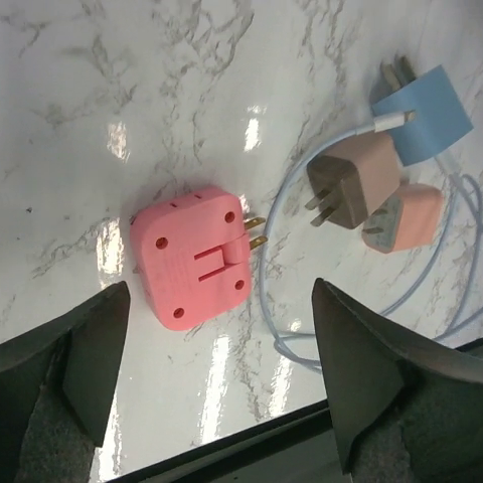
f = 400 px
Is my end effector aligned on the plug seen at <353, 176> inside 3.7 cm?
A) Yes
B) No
B
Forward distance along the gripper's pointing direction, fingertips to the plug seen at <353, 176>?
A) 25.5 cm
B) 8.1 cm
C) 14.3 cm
B
